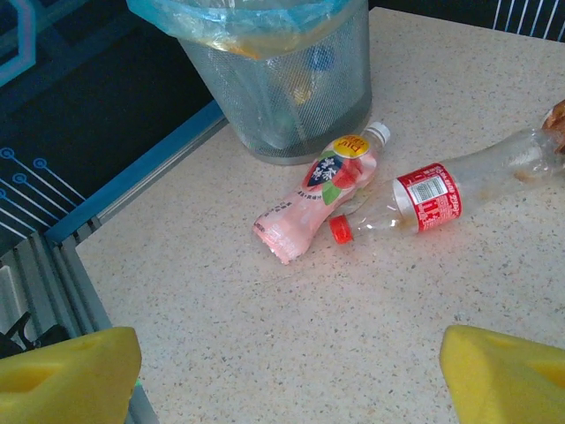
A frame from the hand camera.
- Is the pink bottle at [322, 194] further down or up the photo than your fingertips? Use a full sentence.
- The pink bottle at [322, 194] is further up in the photo.
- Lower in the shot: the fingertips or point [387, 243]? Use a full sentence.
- The fingertips are lower in the shot.
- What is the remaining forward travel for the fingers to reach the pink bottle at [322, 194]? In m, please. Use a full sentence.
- The along-axis distance from the fingertips to the pink bottle at [322, 194] works out to 0.282 meters.
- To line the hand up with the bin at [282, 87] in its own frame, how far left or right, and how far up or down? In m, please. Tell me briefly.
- Move 0.004 meters left and 0.030 meters up.
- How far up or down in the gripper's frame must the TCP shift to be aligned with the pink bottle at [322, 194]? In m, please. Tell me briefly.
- Move 0.075 meters down.
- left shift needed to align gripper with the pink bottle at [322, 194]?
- Nope.
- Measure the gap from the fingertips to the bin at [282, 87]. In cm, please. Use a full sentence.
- From the end effector fingertips to the bin at [282, 87] it is 33.7 centimeters.
